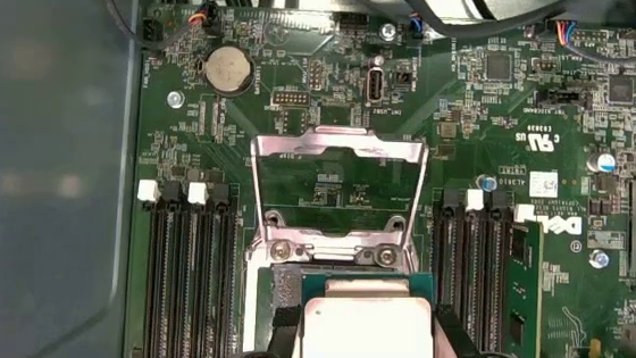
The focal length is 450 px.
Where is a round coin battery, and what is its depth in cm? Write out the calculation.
Position in the image: (224, 68)
Edges: (211, 52), (247, 88)
Span in pixels = sqrt((247 - 211)^2 + (88 - 52)^2) = 51 px
Real span: about 2.3 cm
Distance = focal length * real span / span in pixels = 450 * 2.3 / 51 = 20.3 cm
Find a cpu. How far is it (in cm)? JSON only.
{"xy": [367, 349], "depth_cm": 14.3}
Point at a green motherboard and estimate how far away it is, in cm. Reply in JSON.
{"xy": [492, 105], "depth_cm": 20.6}
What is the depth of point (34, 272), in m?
0.139
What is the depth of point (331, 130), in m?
0.153
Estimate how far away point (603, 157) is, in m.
0.198
